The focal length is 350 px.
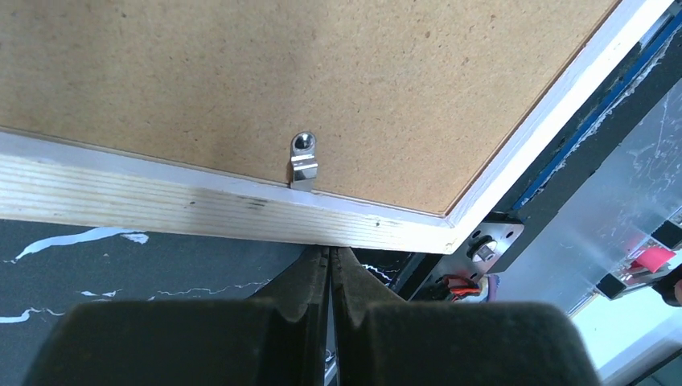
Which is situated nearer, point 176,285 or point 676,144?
point 176,285

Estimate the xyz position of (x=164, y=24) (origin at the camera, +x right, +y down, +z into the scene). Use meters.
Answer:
(-0.034, -0.035, 0.069)

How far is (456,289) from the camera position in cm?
24.8

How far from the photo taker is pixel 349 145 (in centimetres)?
10.9

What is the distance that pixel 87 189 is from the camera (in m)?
0.075

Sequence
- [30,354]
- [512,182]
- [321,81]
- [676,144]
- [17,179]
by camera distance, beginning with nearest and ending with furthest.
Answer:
[17,179], [321,81], [30,354], [512,182], [676,144]

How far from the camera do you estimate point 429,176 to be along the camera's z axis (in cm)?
13.7

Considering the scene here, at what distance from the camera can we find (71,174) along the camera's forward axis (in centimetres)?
7.2

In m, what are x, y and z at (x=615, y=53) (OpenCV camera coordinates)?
(0.104, -0.053, 0.127)

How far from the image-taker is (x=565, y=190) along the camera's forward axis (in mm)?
236

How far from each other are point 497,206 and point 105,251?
0.199 m

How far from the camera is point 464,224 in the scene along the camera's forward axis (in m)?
0.159

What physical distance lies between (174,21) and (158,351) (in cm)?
6.5

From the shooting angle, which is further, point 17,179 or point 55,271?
point 55,271

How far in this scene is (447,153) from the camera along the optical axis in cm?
13.2

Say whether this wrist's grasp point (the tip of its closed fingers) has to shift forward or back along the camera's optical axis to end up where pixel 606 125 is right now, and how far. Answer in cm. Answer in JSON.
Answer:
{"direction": "forward", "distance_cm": 5.1}

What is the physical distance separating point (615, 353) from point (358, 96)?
2357 mm

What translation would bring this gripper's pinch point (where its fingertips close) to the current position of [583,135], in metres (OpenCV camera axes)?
(0.144, -0.052, 0.046)

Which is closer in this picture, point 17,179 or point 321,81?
point 17,179

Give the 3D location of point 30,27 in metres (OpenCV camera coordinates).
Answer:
(-0.055, -0.030, 0.062)

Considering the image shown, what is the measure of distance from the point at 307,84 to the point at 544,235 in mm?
262

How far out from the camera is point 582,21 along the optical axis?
119 millimetres

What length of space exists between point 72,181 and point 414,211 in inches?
4.58

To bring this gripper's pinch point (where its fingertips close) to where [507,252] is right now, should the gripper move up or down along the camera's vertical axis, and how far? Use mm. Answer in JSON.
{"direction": "down", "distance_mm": 25}

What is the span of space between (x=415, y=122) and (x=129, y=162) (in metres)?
0.084

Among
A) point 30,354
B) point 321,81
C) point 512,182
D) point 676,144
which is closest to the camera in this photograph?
point 321,81

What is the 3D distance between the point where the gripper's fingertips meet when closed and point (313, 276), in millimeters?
55
